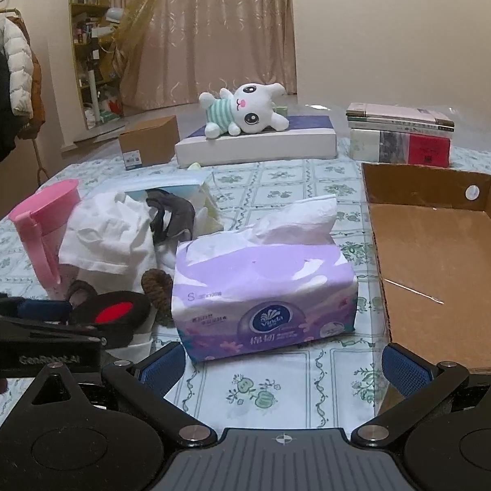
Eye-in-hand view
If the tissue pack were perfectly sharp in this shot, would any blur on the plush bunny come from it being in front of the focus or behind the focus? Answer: behind the focus
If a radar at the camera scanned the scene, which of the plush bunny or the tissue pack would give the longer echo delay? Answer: the plush bunny
